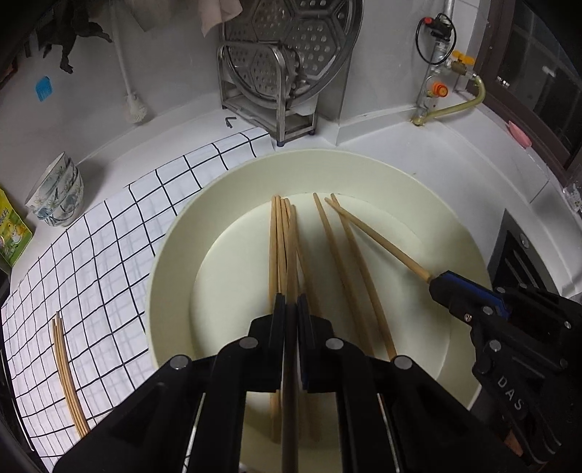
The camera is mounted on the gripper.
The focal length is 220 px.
Q1. i need the depth for the steamer tray at 287,62
Tell me briefly.
A1. 9.0 inches.

Q2. Estimate the distance between the camera and the checked cloth at 109,262. Tell me briefly.
A2. 8.6 inches or so.

Q3. How far back from the lens is the tap hose at 455,107? Tell me briefly.
A3. Looks like 12.7 inches.

